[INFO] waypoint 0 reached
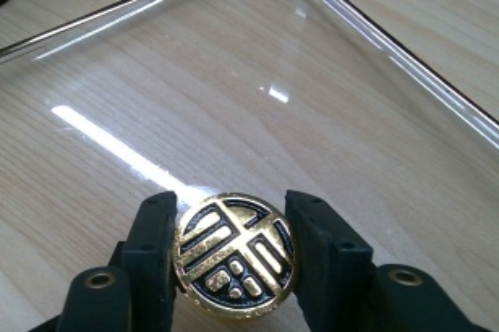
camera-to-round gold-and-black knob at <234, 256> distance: 7.7 centimeters
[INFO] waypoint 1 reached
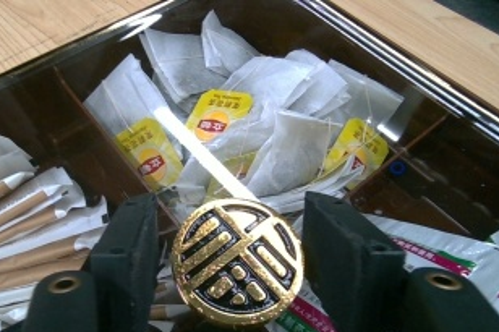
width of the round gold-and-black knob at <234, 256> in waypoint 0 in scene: 2.7 centimeters
